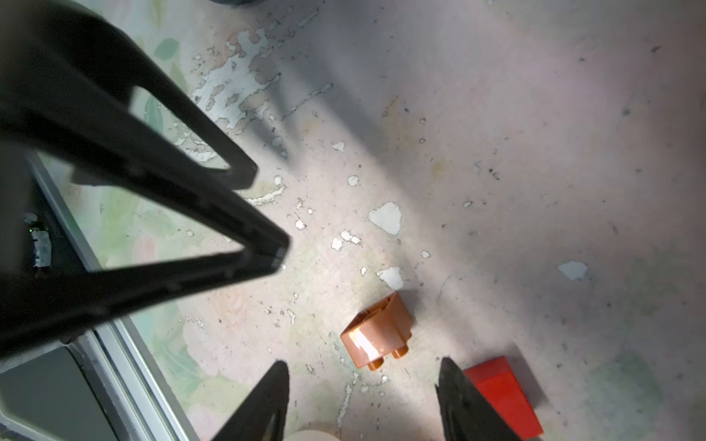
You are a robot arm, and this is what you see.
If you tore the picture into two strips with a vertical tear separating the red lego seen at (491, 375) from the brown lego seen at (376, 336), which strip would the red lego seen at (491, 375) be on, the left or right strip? right
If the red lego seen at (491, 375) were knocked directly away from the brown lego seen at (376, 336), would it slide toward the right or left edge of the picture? right
